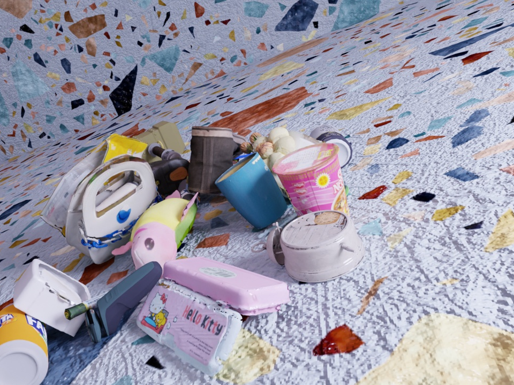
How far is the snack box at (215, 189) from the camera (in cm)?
105.1
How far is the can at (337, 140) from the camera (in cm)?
92.9
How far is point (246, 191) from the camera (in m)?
0.767
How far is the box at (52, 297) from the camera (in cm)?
74.4
